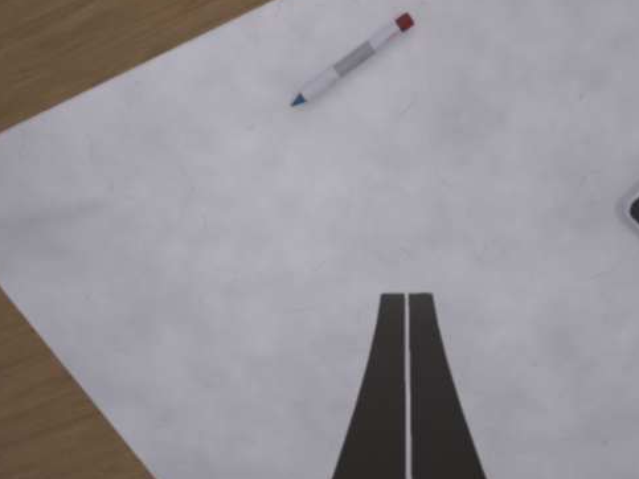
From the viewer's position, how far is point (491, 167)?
0.322m

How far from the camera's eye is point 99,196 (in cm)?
37.7

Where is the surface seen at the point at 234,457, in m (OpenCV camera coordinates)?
(-0.068, 0.183, 0.462)

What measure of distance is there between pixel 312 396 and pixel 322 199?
0.167 m

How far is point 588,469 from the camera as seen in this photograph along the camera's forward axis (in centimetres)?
41.2

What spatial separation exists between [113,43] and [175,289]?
0.887m

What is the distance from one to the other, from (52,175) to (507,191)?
30.3cm

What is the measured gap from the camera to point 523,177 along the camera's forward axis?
32.1 cm

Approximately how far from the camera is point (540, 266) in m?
0.344

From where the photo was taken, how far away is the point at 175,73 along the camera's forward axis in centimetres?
33.3

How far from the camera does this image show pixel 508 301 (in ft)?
1.179

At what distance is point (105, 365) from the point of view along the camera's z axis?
440mm

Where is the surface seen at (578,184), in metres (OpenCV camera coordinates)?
(0.169, -0.036, 0.316)
